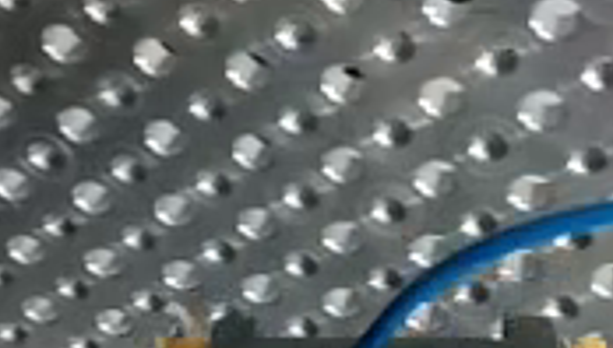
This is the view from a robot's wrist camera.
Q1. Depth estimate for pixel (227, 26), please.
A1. 215 millimetres

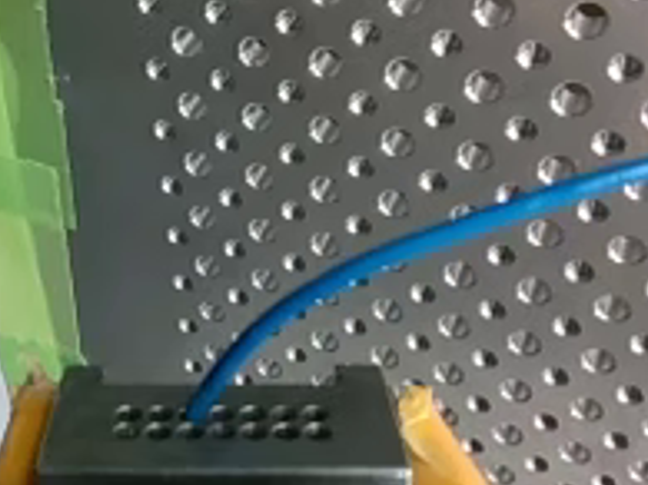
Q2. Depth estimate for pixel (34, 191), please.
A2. 330 millimetres

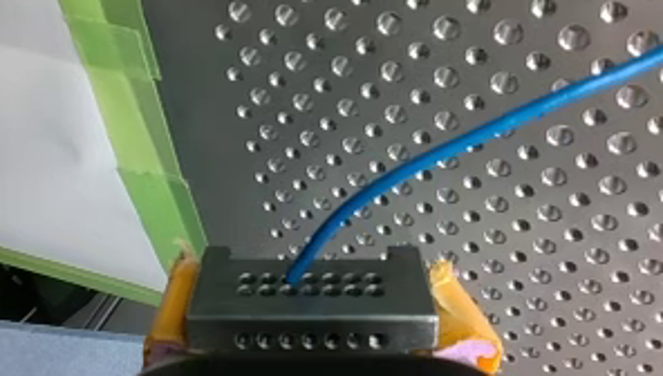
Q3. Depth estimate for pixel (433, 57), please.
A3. 242 millimetres

